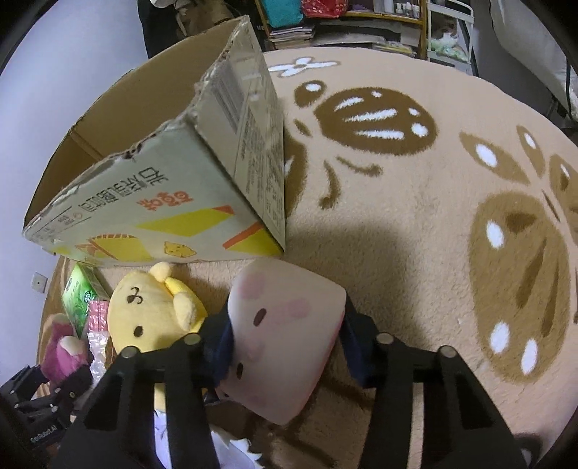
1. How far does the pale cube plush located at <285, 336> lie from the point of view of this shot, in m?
0.083 meters.
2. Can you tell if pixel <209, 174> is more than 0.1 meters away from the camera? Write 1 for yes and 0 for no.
0
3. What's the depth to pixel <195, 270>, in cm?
15.2 centimeters.
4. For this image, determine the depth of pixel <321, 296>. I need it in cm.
9.2 centimeters.
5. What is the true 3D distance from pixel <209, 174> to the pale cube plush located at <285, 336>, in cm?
6.6 centimeters.
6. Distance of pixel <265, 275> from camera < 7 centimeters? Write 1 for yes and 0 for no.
0
